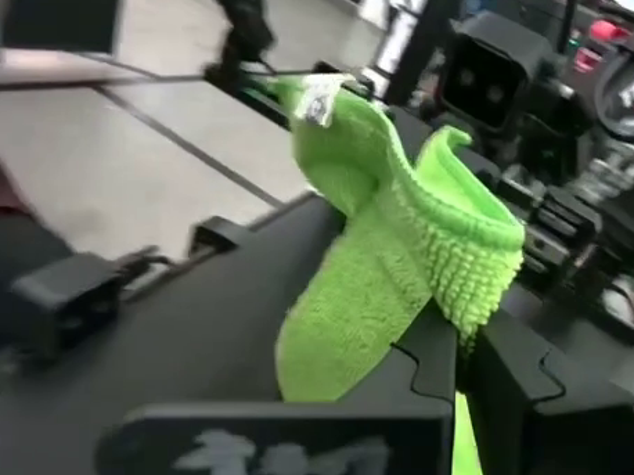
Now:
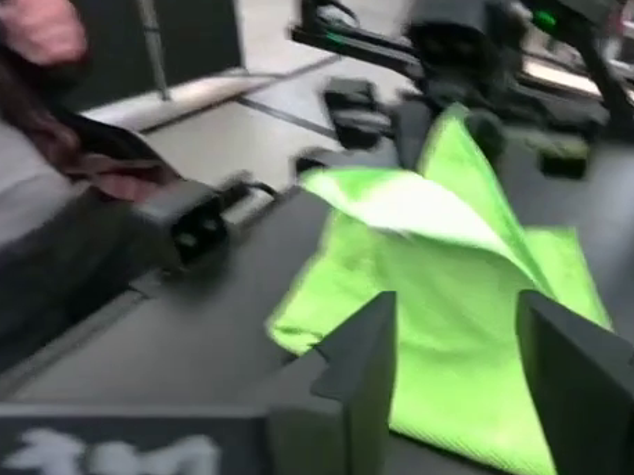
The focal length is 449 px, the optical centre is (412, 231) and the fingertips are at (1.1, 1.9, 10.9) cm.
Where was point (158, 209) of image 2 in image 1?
[47, 290]
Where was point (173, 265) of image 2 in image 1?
[42, 349]
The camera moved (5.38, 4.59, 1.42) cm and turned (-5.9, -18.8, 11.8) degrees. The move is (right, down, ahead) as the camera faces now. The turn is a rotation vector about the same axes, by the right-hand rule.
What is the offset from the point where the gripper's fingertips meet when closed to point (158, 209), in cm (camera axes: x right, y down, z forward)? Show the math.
In image 1: (47, 290)
Lens distortion: small
Without the rotation = (47, 290) rotated by (5.9, 18.8, -11.8) degrees = (259, 284)
Parallax in x = 259 - 158 = 101 px
Pixels from centre = 259 - 412 = -153 px
Depth = (focal length * move right - pixels from centre * move ahead) / parallax = (449 * 5.38 - (-153) * 1.42) / 101 = (2415.62 - (-217.26)) / 101 = 2632.88 / 101 = 26.1 cm
Right of the camera = (x - centre x) * depth / focal length = (158 - 412) * 26.1 / 449 = -14.8 cm
Down from the camera = (y - centre y) * depth / focal length = (209 - 231) * 26.1 / 449 = -1.3 cm
From the fingertips = (right, down, depth) - fingertips = (-14.8, -1.3, 26.1) - (1.1, 1.9, 10.9) = (-15.9, -3.2, 15.2) cm
If I closed now, would that point be between the fingertips? no
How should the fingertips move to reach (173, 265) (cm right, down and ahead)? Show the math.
In image 1: (42, 349)
Lens distortion: small
Without the rotation = (42, 349) rotated by (5.9, 18.8, -11.8) degrees = (267, 331)
Parallax in x = 267 - 173 = 94 px
Pixels from centre = 267 - 412 = -145 px
Depth = (focal length * move right - pixels from centre * move ahead) / parallax = (449 * 5.38 - (-145) * 1.42) / 94 = (2415.62 - (-205.9)) / 94 = 2621.52 / 94 = 27.9 cm
Right of the camera = (x - centre x) * depth / focal length = (173 - 412) * 27.9 / 449 = -14.9 cm
Down from the camera = (y - centre y) * depth / focal length = (265 - 231) * 27.9 / 449 = 2.1 cm
From the fingertips = (right, down, depth) - fingertips = (-14.9, 2.1, 27.9) - (1.1, 1.9, 10.9) = (-16.0, 0.2, 17.0) cm
If I closed now, would that point be between the fingertips? no
